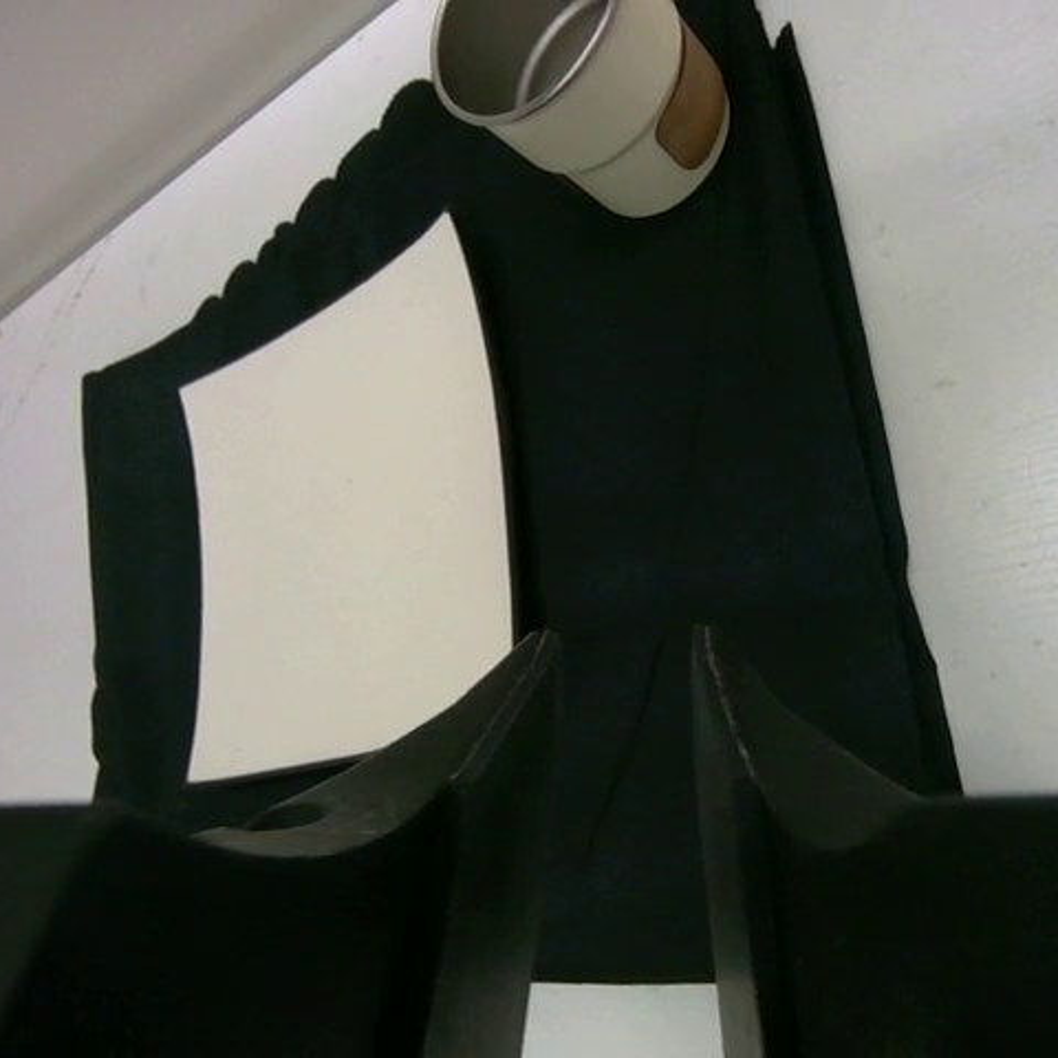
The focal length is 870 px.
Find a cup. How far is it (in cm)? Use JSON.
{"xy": [574, 89], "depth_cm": 25.8}
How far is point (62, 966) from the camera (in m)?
0.031
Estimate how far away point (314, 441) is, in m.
0.416
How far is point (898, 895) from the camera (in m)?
0.034
